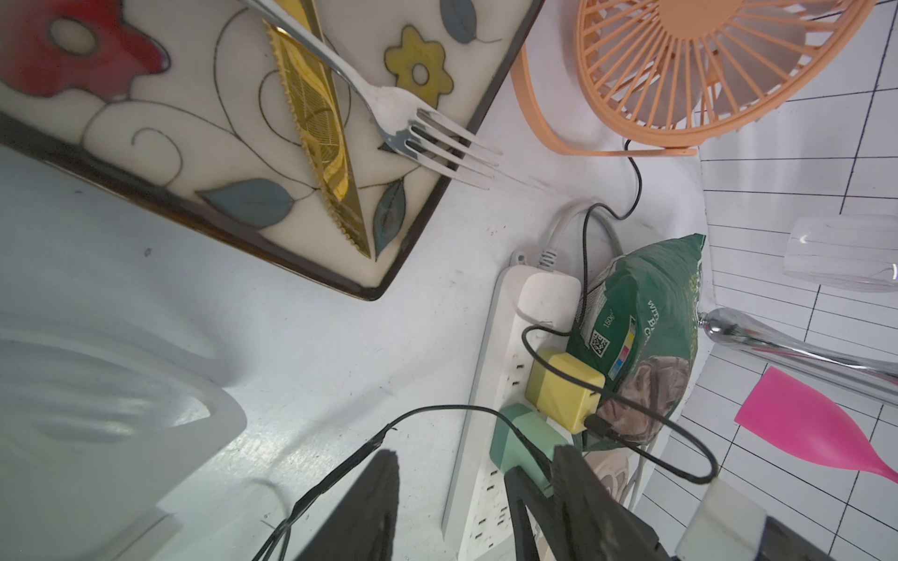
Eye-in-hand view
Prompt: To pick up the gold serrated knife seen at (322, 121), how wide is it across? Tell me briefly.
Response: To fit around the gold serrated knife seen at (322, 121), the fingers should spread 1.7cm.

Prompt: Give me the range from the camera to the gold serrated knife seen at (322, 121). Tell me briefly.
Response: In this image, the depth of the gold serrated knife seen at (322, 121) is roughly 12.4cm.

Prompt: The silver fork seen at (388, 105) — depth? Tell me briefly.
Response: From the viewpoint of this photo, the silver fork seen at (388, 105) is 13.8cm away.

